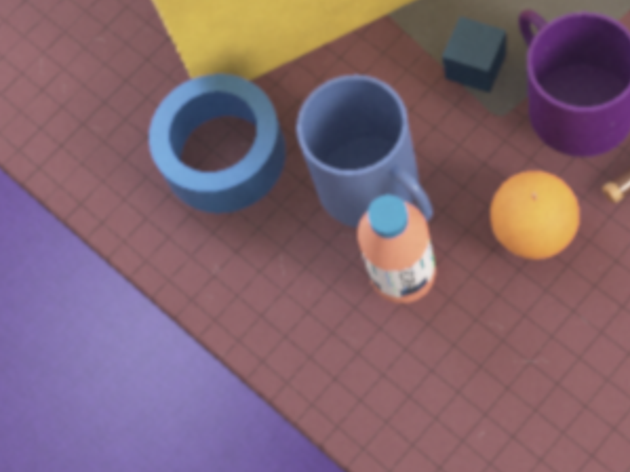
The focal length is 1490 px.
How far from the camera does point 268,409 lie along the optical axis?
2.096 meters

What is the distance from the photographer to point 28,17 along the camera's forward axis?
4.478ft

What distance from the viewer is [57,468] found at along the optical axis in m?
2.108

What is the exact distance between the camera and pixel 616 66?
1.240m

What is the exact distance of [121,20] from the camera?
1.350m

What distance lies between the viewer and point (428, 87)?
1.280 metres
